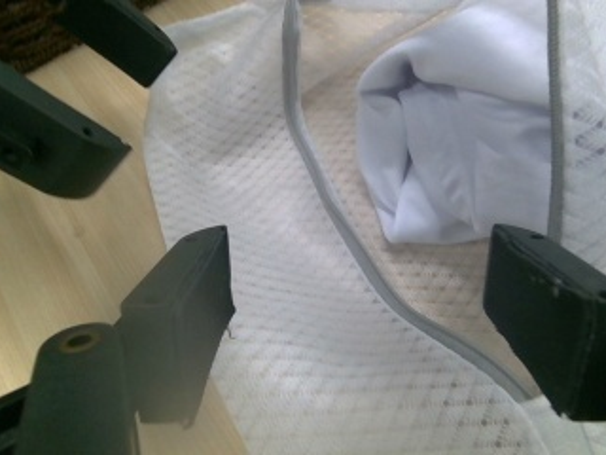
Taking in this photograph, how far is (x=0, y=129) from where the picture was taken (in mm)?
97

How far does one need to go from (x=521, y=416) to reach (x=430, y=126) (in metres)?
0.11

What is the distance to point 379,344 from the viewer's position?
0.504 ft

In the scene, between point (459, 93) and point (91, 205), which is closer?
point (459, 93)

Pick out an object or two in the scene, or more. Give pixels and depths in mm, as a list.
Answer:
- bag (254, 236): 200 mm

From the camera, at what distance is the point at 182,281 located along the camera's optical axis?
74mm

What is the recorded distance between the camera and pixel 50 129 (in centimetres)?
9.9

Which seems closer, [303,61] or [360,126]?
[360,126]

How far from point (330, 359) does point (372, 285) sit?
0.158ft

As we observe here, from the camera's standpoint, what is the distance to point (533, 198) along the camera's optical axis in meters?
0.14

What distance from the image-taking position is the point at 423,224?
173 mm

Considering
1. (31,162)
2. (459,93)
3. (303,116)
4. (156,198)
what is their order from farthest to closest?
1. (303,116)
2. (156,198)
3. (459,93)
4. (31,162)

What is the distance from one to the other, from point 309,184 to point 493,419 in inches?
5.15

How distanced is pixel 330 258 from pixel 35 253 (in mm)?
145

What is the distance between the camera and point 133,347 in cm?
6.4

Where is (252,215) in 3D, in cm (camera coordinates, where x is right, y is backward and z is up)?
(-2.5, -20.5, 0.6)

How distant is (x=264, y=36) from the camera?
0.700 ft

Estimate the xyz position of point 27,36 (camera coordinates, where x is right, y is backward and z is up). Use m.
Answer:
(-0.162, -0.249, 0.112)
